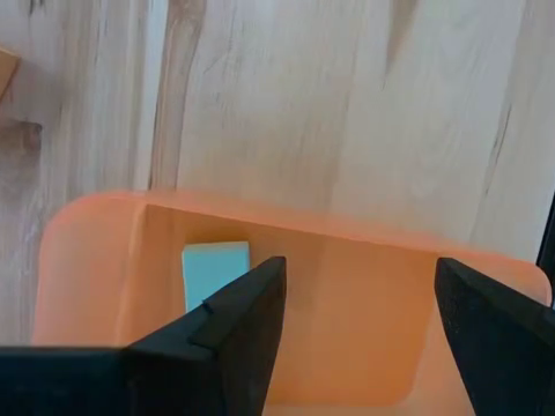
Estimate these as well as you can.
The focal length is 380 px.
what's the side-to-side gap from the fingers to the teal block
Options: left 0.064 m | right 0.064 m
left 0.064 m
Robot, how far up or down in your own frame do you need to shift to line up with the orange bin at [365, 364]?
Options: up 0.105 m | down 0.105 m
down 0.105 m
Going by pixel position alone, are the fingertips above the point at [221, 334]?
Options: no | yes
yes
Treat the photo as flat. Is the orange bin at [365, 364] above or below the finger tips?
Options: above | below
below
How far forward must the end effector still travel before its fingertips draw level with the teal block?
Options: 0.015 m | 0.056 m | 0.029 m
0.056 m
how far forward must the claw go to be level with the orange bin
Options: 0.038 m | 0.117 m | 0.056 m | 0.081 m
0.081 m
